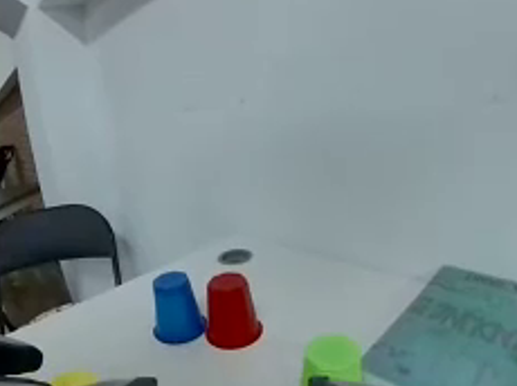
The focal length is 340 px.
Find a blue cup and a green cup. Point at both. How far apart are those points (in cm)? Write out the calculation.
Blue cup: pixel (180, 322), depth: about 41.6 cm
Green cup: pixel (329, 357), depth: about 26.1 cm
Offset in the image plane: about 14.5 cm
Depth offset = 41.6 - 26.1 = 15.5 cm
Total distance = sqrt(offset in the image plane^2 + depth offset^2) = sqrt(14.5^2 + 15.5^2) = 21.2 cm
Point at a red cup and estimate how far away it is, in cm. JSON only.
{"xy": [234, 326], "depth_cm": 39.6}
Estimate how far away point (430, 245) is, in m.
0.457
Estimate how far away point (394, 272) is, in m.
0.512
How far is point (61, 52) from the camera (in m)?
1.061
